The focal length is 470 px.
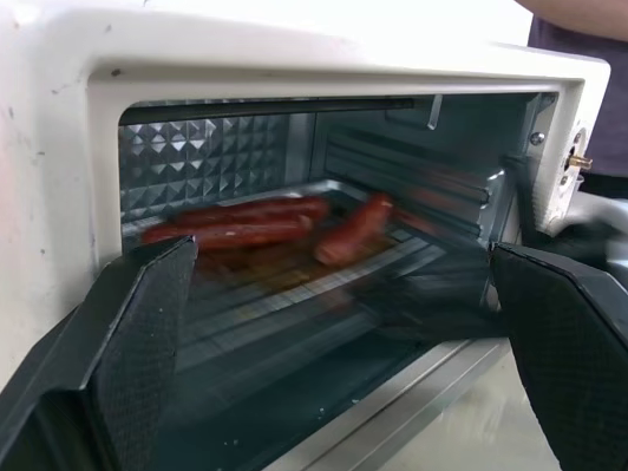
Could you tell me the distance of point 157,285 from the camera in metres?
0.079

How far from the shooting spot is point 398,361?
24.1cm

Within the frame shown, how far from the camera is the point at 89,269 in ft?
0.289

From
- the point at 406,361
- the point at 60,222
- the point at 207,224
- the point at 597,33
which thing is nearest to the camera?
the point at 60,222

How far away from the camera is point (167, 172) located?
0.354m

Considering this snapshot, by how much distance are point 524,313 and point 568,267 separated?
0.040 ft

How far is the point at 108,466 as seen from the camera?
0.064 metres

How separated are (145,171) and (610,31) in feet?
2.016

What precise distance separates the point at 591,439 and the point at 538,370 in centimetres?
1.5

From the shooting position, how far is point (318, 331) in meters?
0.261

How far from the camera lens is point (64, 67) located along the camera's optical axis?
0.257 feet

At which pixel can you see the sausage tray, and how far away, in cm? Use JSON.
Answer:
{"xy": [285, 254], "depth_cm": 34.3}

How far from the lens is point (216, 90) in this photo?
0.349ft

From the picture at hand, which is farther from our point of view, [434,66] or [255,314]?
[255,314]

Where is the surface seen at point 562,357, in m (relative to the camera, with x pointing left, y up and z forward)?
(-0.040, -0.019, 0.074)

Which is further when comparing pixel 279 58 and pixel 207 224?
pixel 207 224

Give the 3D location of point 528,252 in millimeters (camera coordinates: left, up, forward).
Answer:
(-43, -3, 92)

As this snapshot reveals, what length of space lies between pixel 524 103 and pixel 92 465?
29.6 centimetres
